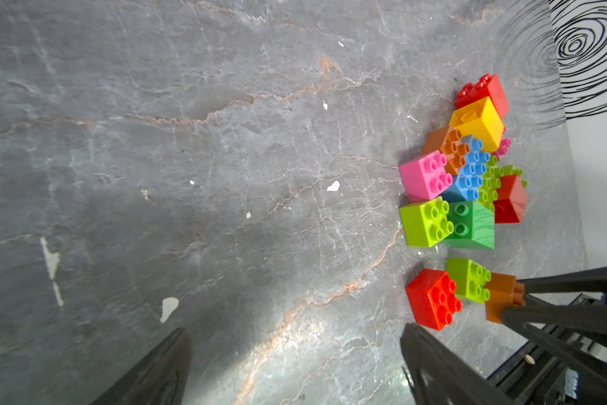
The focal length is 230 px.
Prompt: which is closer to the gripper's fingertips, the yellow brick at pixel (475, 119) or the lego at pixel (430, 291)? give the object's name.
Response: The lego.

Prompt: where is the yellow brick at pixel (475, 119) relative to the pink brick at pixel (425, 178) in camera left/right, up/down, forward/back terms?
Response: Right by 0.074 m, up by 0.059 m and forward by 0.042 m.

